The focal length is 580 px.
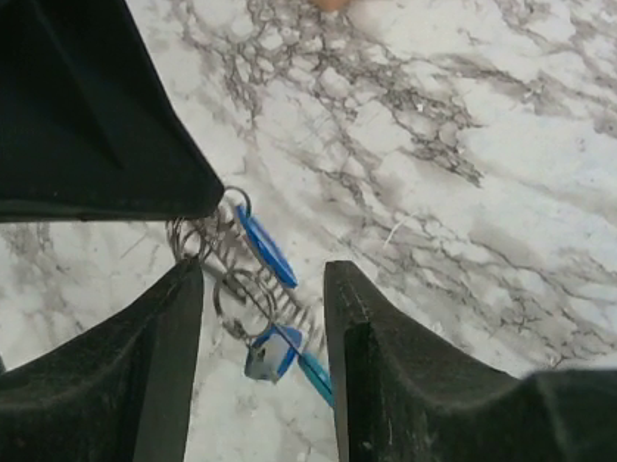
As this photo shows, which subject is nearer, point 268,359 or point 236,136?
point 268,359

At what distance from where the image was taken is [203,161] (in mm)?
164

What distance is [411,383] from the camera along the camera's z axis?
2.80 inches

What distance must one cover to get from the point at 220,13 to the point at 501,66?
0.968ft

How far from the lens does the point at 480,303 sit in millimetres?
404

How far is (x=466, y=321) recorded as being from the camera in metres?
0.40

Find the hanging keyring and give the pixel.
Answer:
[265, 261]

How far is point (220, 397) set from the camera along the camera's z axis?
16.22 inches

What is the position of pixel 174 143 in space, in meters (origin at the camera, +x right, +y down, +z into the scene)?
(-0.036, -0.024, 0.156)

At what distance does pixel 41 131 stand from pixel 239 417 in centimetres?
31.6

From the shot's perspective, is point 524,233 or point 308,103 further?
point 308,103

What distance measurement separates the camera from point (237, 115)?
20.84 inches

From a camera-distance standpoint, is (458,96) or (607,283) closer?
(607,283)

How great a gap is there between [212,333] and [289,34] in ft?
1.00

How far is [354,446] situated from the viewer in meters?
0.10

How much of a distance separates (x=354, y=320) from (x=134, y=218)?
72mm

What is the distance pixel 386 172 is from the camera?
46.8 centimetres

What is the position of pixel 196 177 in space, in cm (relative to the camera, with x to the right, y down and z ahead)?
(-3.1, -1.5, 16.0)
